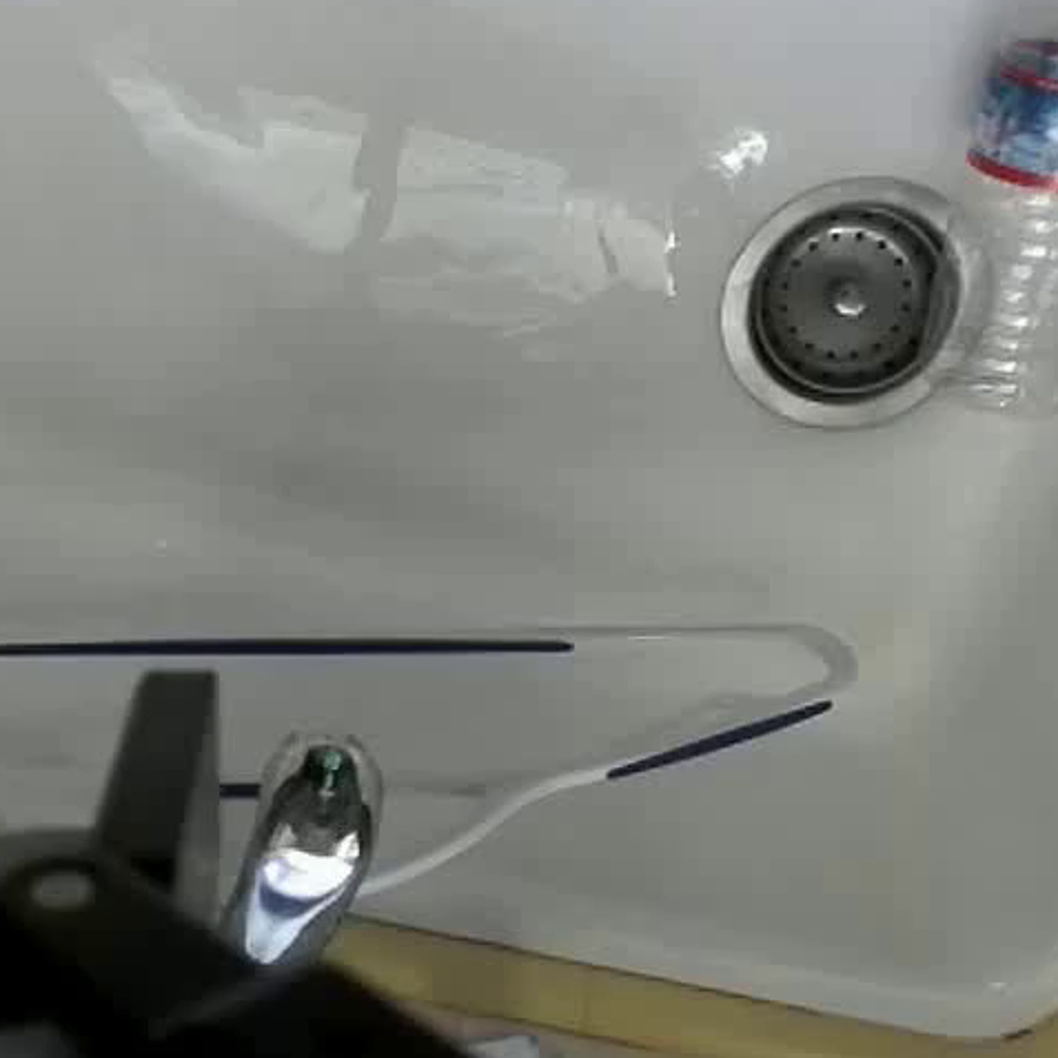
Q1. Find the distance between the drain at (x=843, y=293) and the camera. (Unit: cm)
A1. Roughly 69.7 centimetres.

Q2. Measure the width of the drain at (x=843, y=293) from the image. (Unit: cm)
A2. Roughly 10.0 centimetres.

